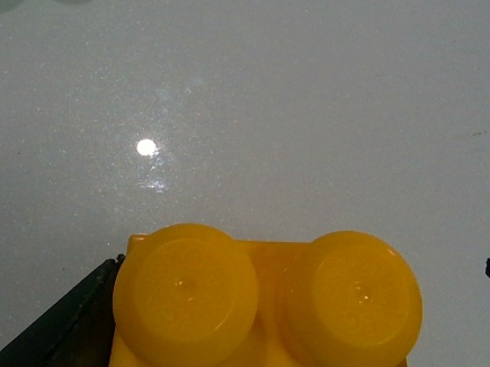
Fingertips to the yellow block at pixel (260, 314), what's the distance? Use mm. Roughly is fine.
19 millimetres.
